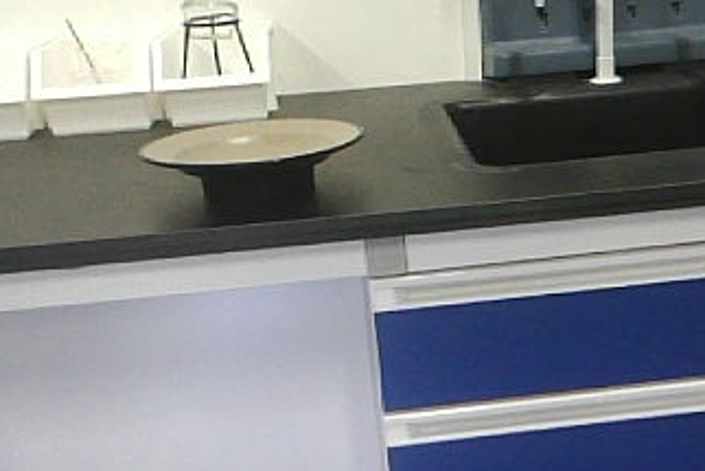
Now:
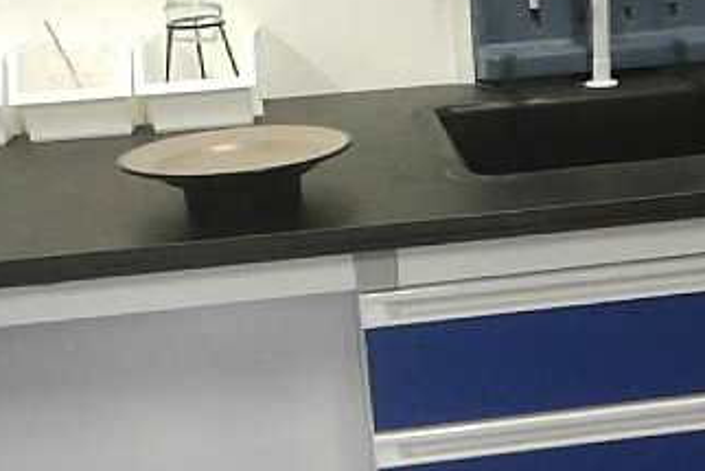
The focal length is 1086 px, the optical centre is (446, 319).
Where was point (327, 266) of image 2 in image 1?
[339, 252]
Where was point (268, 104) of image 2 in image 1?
[282, 99]
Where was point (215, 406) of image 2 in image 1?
[230, 391]
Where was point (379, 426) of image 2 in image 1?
[388, 406]
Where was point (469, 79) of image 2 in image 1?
[477, 76]
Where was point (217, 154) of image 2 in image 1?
[234, 146]
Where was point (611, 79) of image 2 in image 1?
[616, 76]
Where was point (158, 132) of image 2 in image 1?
[176, 126]
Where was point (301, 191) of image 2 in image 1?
[314, 181]
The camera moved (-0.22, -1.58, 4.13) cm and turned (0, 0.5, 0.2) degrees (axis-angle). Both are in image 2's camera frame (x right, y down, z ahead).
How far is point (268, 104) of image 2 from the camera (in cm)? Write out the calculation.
Match in image 1: (282, 99)
Lens distortion: small
With the camera's turn undone = (282, 99) rotated by (0, -0.5, -0.2) degrees = (272, 99)
Parallax in y = 99 - 104 = -5 px, too small to triangulate
Depth ~ 158.8 cm
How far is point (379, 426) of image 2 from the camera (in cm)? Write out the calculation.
Match in image 1: (388, 406)
Lens distortion: small
With the camera's turn undone = (388, 406) rotated by (0, -0.5, -0.2) degrees = (379, 406)
Parallax in y = 406 - 426 = -20 px
Pixels from centre = 406 - 319 = 87 px
Depth = (focal length * move down - pixels from centre * move ahead) / parallax = (1086 * (-1.58) - 87 * 4.13) / (-20) = (-1715.88 - 359.31) / (-20) = -2075.19 / (-20) = 103.8 cm
